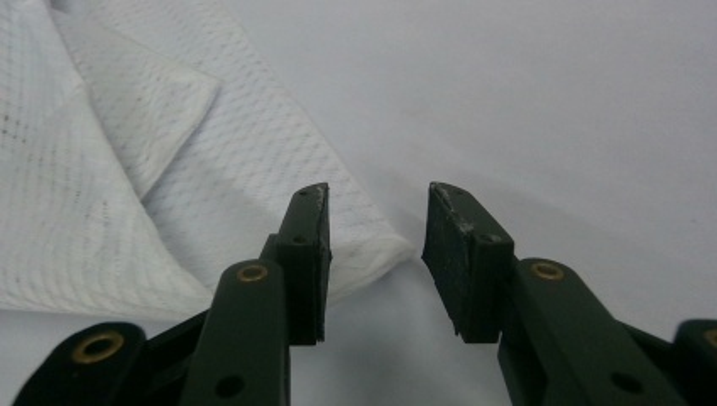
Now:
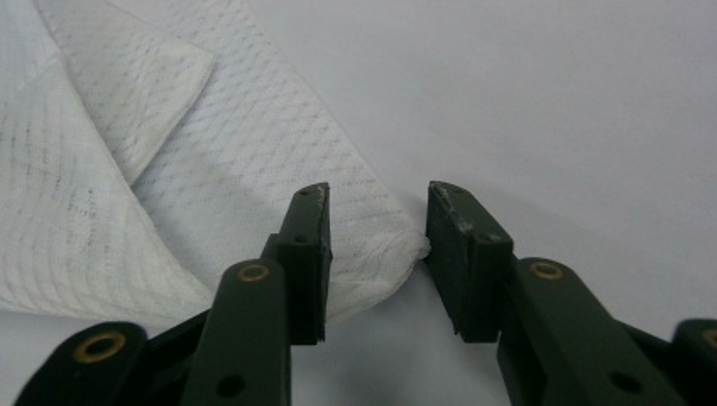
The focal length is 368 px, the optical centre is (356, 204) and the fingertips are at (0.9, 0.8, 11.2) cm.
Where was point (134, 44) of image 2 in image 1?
[147, 73]
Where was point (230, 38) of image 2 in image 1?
[232, 66]
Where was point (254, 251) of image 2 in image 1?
[253, 254]
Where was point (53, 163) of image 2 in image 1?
[74, 179]
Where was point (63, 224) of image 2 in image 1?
[80, 232]
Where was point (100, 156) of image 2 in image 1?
[115, 172]
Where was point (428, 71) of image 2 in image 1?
[414, 91]
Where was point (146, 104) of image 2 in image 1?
[157, 125]
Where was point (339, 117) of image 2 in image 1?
[328, 136]
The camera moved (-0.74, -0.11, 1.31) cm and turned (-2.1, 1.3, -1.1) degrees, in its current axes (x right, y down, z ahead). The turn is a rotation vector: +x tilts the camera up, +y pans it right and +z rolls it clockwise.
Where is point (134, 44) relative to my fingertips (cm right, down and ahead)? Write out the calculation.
Same point in image 1: (147, 73)
Lens distortion: small
Corrected for the turn = (147, 73) rotated by (2.1, -1.3, 1.1) degrees = (135, 52)
Parallax in y = 52 − 44 = 8 px, too small to triangulate
Estimated depth ≈ 16.2 cm
Right of the camera = (x − centre x) × depth / focal length = (134 − 356) × 16.2 / 368 = -9.8 cm
Down from the camera = (y − centre y) × depth / focal length = (44 − 204) × 16.2 / 368 = -7.0 cm
From the fingertips = (right, down, depth) − fingertips = (-9.8, -7.0, 16.2) − (0.9, 0.8, 11.2) = (-10.7, -7.8, 5.0) cm
Between the fingers? no
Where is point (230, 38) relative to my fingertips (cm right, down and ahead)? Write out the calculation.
Same point in image 1: (232, 66)
Lens distortion: small
Corrected for the turn = (232, 66) rotated by (2.1, -1.3, 1.1) degrees = (224, 47)
Parallax in y = 47 − 38 = 9 px, too small to triangulate
Estimated depth ≈ 15.6 cm
Right of the camera = (x − centre x) × depth / focal length = (230 − 356) × 15.6 / 368 = -5.3 cm
Down from the camera = (y − centre y) × depth / focal length = (38 − 204) × 15.6 / 368 = -7.0 cm
From the fingertips = (right, down, depth) − fingertips = (-5.3, -7.0, 15.6) − (0.9, 0.8, 11.2) = (-6.2, -7.8, 4.4) cm
Between the fingers? no
